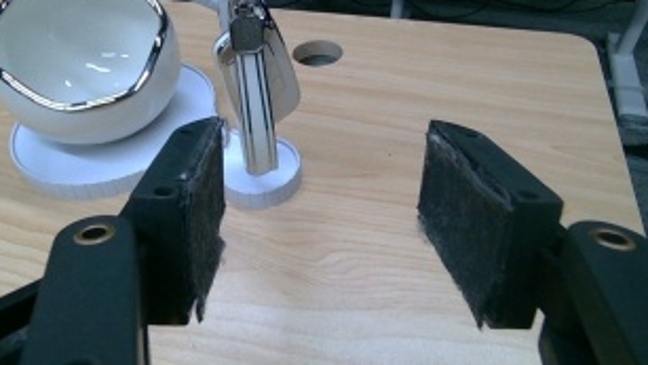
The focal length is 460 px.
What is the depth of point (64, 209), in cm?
32.4
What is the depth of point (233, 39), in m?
0.222
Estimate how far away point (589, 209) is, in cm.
28.7
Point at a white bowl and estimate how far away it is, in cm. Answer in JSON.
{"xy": [81, 45], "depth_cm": 37.4}
